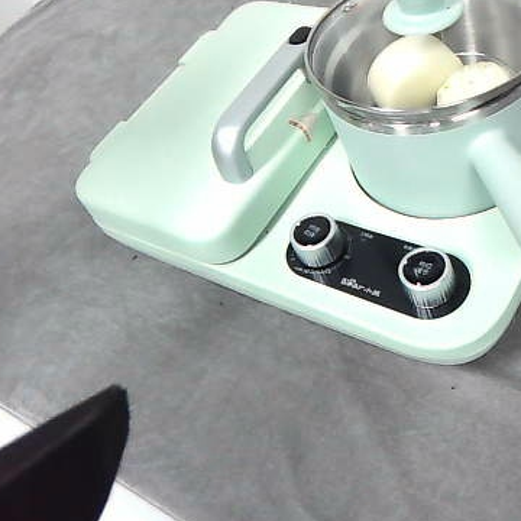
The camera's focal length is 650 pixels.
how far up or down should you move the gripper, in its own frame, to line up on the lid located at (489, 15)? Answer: 2.3 inches up.
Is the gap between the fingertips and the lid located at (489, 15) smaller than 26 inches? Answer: Yes.
